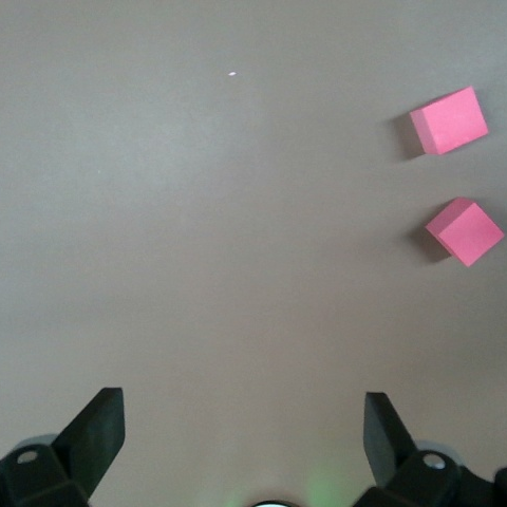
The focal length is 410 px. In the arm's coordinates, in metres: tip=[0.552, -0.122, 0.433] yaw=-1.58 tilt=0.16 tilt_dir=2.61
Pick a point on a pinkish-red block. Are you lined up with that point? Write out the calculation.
Pinkish-red block: at (449, 121)
Spot straight below the gripper: (287, 233)
Gap right in the image ≈ 0.196 m
Gap up in the image ≈ 0.144 m
Image right, in the arm's axes = (cos(yaw), sin(yaw)) = (cos(-1.58), sin(-1.58)) = (-0.009, -1.000)
Image up, in the arm's axes = (-sin(yaw), cos(yaw)) = (1.000, -0.009)
Move = gap right · image right + gap up · image up = 0.196 · (-0.009, -1.000) + 0.144 · (1.000, -0.009) = (0.142, -0.197) m
New position = tip + move = (0.552, -0.122) + (0.142, -0.197) = (0.694, -0.319) m
Length of the move = √(0.142² + (-0.197)²) = 0.243 m
Lined up (within 0.02 m)? 0.243 ≥ 0.02, so no
